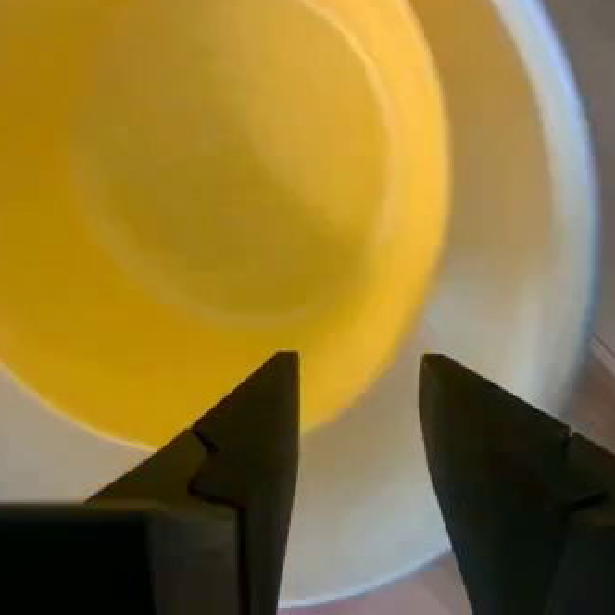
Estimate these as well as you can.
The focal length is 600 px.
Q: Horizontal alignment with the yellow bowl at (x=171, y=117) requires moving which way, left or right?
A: left
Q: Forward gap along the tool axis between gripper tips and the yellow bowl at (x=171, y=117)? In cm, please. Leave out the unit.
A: 6.7
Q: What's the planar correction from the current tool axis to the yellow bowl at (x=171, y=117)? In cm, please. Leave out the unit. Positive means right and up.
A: (-4.7, 4.3)
